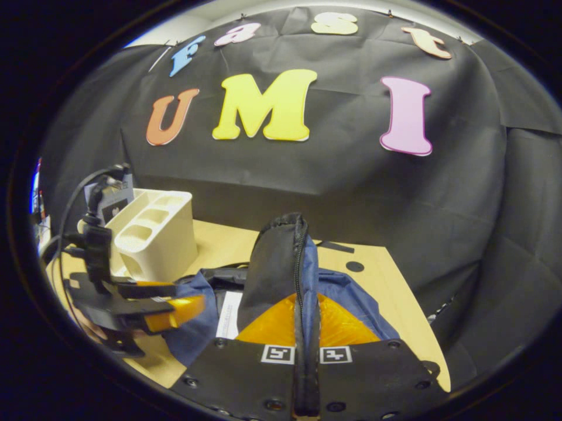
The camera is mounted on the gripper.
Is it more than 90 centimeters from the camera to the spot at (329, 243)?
No

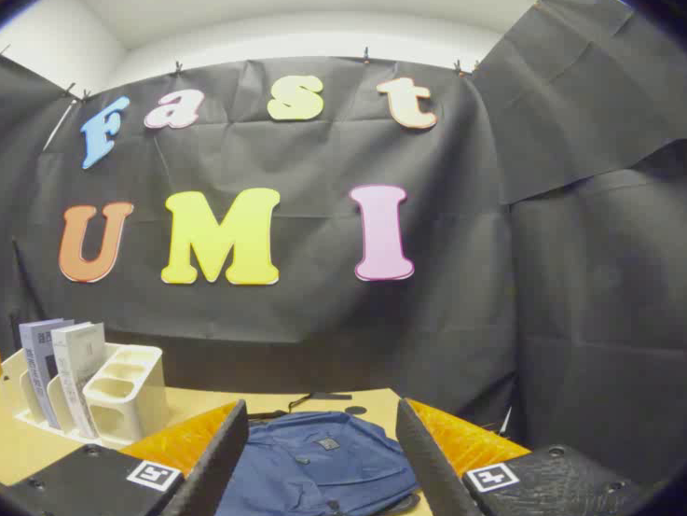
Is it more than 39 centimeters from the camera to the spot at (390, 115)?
Yes

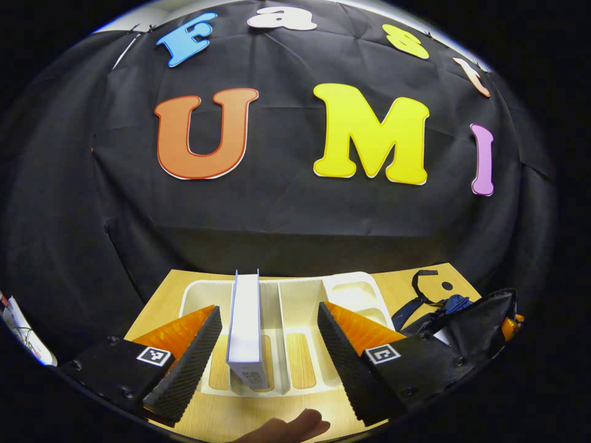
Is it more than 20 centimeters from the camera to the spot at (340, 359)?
No

